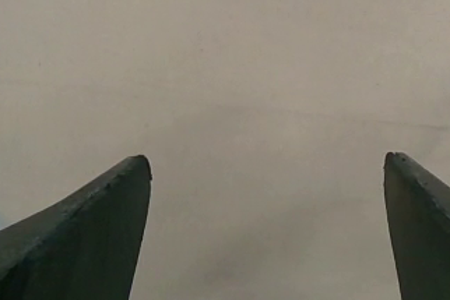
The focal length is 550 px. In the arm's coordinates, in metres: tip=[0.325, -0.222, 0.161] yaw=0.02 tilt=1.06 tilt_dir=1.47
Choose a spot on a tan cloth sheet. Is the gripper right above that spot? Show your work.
Tan cloth sheet: pixel (262, 11)
Going straight down, the gripper lands at: (221, 172)
Gap right in the image ≈ 0.019 m
Gap up in the image ≈ 0.087 m
Image right, in the arm's axes = (cos(yaw), sin(yaw)) = (cos(0.02), sin(0.02)) = (1.000, 0.020)
Image up, in the arm's axes = (-sin(yaw), cos(yaw)) = (-0.020, 1.000)
Move = gap right × image right + gap up × image up = 0.019 × (1.000, 0.020) + 0.087 × (-0.020, 1.000) = (0.017, 0.087) m
Target = tip + move = (0.325, -0.222) + (0.017, 0.087) = (0.342, -0.135) m
Distance to move = √(0.017² + 0.087²) = 0.089 m
Lined up (within 0.02 m)? 0.089 ≥ 0.02, so no
